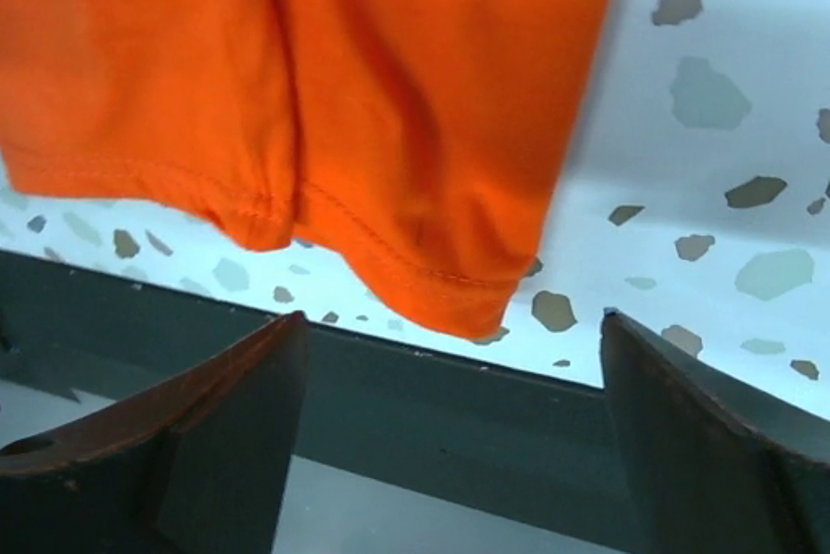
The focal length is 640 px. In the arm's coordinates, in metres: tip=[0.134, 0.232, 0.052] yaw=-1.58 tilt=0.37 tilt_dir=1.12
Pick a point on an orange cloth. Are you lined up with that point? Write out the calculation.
Orange cloth: pixel (333, 49)
Spot straight below the gripper: (500, 231)
Gap right in the image ≈ -0.044 m
Gap up in the image ≈ 0.046 m
Image right, in the arm's axes = (cos(yaw), sin(yaw)) = (cos(-1.58), sin(-1.58)) = (-0.009, -1.000)
Image up, in the arm's axes = (-sin(yaw), cos(yaw)) = (1.000, -0.009)
Move = gap right × image right + gap up × image up = -0.044 × (-0.009, -1.000) + 0.046 × (1.000, -0.009) = (0.046, 0.044) m
New position = tip + move = (0.134, 0.232) + (0.046, 0.044) = (0.180, 0.276) m
Length of the move = √(0.046² + 0.044²) = 0.064 m
Lined up (within 0.02 m)? 0.064 ≥ 0.02, so no
